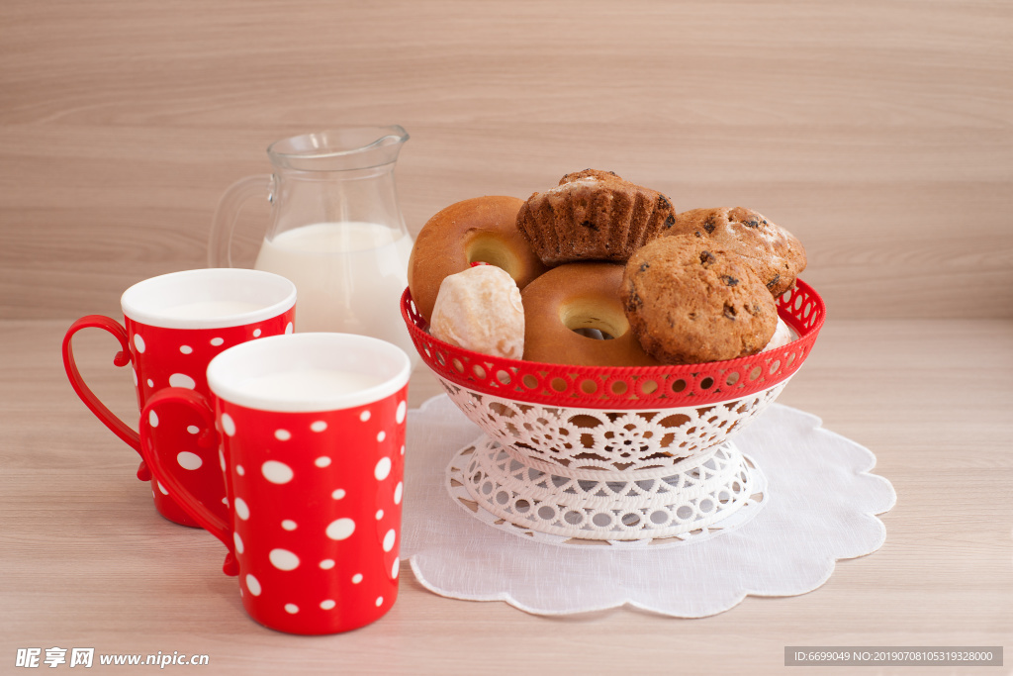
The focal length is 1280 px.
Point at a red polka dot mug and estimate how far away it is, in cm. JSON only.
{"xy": [300, 473], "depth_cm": 58.3}
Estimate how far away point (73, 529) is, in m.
0.710
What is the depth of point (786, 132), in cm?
104.7
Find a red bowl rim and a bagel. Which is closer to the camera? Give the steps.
Red bowl rim: pixel (626, 377), depth ≈ 63.6 cm
Bagel: pixel (469, 246), depth ≈ 75.4 cm
Depths: 63.6 < 75.4
Closer: red bowl rim
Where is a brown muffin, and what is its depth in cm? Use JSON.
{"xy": [694, 302], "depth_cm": 64.4}
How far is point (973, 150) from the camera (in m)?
1.055
